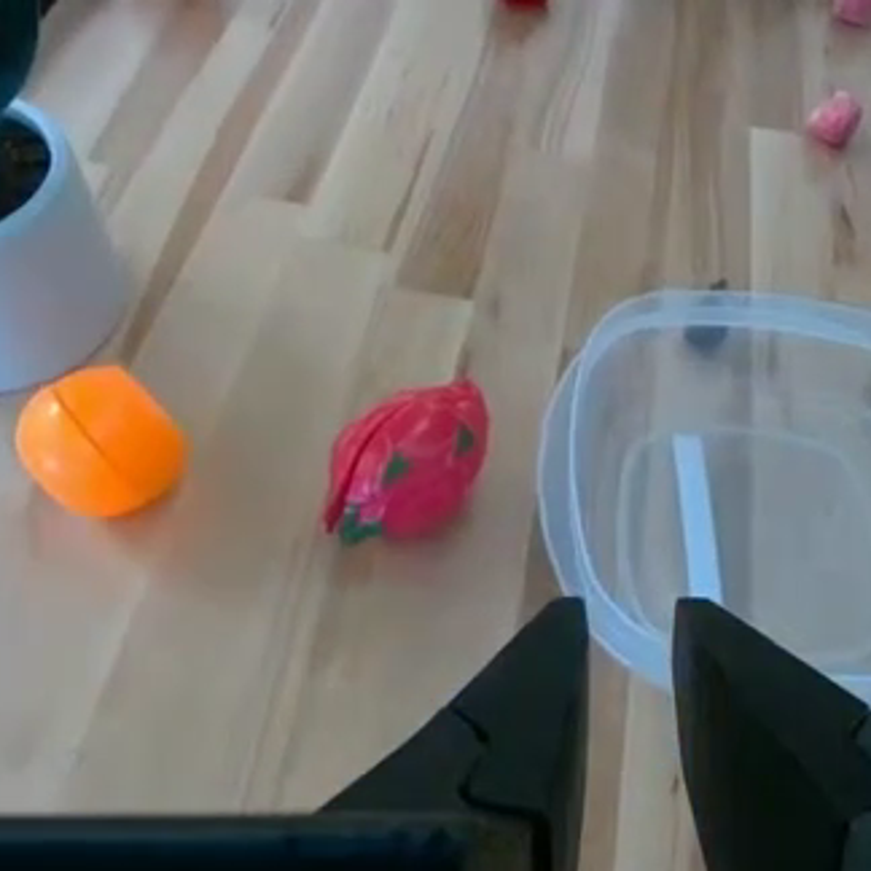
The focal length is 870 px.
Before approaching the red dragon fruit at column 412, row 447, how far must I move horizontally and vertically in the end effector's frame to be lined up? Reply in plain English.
The alignment correction needed for the red dragon fruit at column 412, row 447 in the end effector's frame is 6.4 cm to the left and 3.2 cm down.

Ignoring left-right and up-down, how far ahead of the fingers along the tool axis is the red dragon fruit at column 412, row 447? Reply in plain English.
Measured along the approach axis, the fingertips are short of the red dragon fruit at column 412, row 447 by 19.3 cm.

